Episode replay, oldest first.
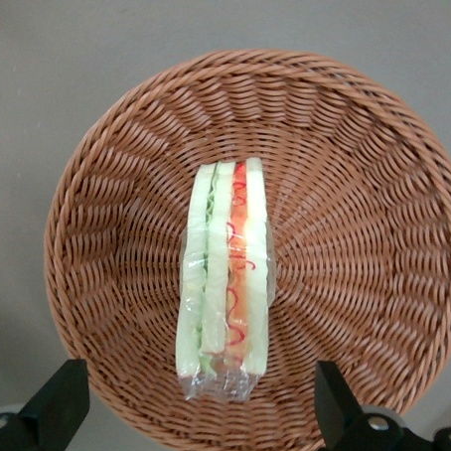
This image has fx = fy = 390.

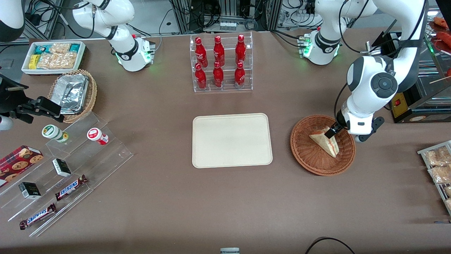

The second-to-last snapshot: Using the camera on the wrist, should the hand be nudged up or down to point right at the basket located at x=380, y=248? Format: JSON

{"value": "up"}

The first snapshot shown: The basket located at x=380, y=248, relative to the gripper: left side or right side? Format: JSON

{"value": "right"}

